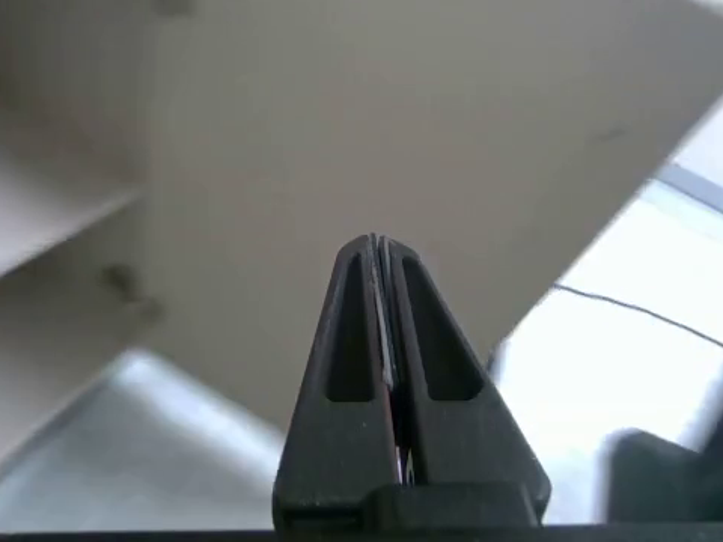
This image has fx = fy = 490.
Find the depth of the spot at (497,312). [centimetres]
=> 46.4
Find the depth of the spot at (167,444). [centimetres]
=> 76.7
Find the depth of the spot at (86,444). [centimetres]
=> 72.2
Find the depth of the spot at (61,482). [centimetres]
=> 67.5
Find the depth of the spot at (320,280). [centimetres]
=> 51.3
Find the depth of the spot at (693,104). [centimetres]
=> 31.5
